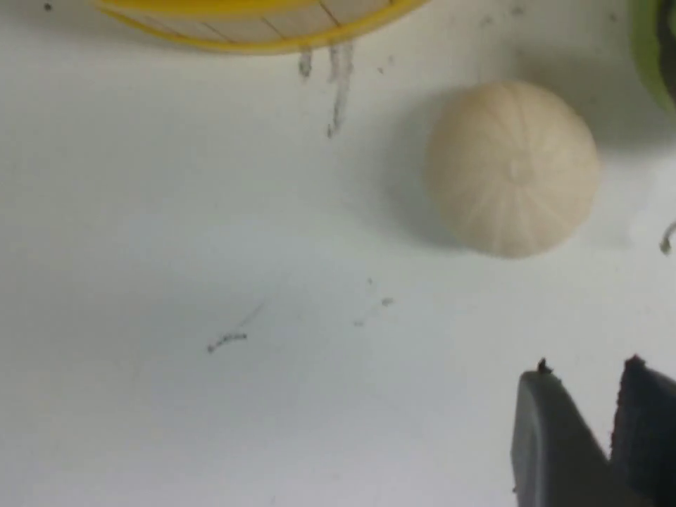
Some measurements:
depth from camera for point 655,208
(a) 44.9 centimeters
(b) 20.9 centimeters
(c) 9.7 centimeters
b
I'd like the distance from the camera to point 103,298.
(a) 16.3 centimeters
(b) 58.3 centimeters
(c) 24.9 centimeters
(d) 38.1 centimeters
c
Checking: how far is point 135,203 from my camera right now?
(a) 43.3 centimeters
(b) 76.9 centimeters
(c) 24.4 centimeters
c
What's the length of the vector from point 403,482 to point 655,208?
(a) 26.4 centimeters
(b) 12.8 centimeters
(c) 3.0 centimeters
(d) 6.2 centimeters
b
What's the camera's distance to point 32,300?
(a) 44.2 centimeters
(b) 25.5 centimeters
b
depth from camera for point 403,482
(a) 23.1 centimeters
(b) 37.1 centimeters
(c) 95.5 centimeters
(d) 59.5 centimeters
a
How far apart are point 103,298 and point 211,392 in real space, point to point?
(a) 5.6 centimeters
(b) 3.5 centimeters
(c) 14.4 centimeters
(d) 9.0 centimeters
a
